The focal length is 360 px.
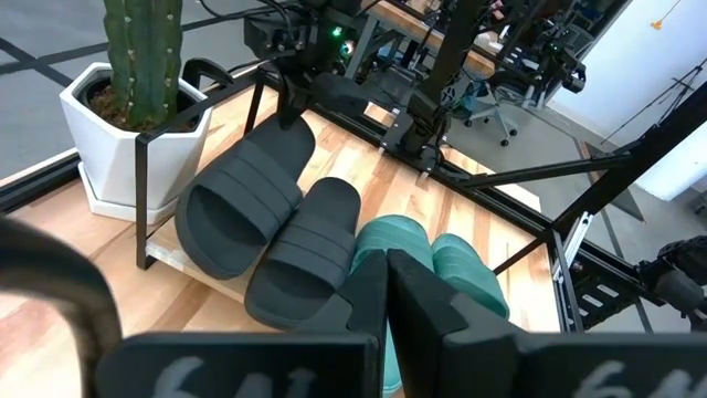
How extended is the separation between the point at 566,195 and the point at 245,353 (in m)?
3.65

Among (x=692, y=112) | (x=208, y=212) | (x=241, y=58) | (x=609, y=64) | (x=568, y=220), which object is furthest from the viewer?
(x=609, y=64)

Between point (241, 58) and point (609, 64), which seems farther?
point (609, 64)

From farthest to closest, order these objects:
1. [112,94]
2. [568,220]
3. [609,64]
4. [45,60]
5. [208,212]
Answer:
[609,64], [45,60], [568,220], [112,94], [208,212]

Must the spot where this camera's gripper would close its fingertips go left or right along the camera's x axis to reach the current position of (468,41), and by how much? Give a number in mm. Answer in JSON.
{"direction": "right", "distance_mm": 175}

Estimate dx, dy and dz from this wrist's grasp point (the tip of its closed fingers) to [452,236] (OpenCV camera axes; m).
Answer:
(0.136, 0.032, 0.432)

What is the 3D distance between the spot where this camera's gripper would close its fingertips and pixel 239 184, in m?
0.27

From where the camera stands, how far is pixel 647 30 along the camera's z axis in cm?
420.4

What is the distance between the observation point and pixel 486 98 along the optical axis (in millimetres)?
4154

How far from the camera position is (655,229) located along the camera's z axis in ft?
12.00

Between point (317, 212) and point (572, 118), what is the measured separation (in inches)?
223.43

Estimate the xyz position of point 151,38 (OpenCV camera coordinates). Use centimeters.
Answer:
(-19.2, -15.5, 33.4)

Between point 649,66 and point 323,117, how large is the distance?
5.32 meters

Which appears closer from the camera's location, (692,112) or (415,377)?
(415,377)

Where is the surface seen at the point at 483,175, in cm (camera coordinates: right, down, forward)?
(28.0, -6.0, 78.5)

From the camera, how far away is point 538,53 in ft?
6.88

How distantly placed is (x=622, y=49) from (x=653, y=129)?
5018 mm

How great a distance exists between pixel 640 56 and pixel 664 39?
0.26 meters

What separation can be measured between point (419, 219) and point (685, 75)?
544.8 cm

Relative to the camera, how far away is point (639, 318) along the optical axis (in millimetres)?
2294

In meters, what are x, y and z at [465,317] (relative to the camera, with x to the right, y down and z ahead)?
(0.019, 0.020, 0.063)

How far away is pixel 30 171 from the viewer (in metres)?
0.41

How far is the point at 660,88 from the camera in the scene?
440.2cm

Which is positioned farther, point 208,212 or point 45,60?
point 45,60

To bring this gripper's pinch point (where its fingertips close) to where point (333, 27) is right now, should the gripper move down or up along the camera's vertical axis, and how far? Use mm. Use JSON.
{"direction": "up", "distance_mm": 207}

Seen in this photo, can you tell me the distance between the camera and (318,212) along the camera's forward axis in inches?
17.46

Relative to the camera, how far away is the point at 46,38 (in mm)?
2056
